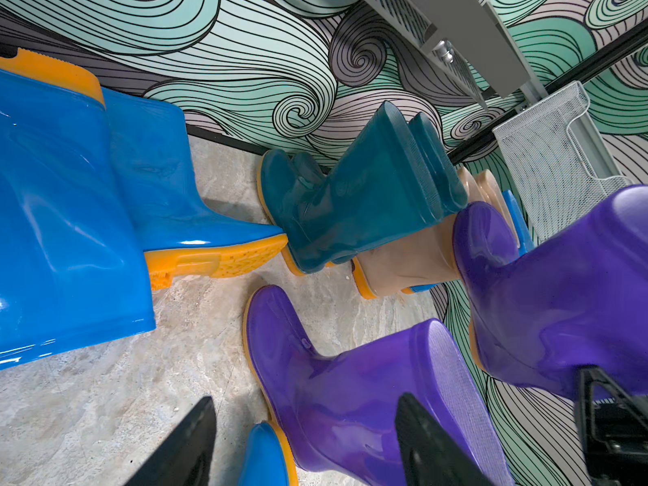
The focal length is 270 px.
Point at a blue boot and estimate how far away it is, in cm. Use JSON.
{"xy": [378, 199], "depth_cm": 36.5}
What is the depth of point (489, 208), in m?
0.421
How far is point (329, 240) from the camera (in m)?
0.441
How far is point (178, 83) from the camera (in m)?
0.447
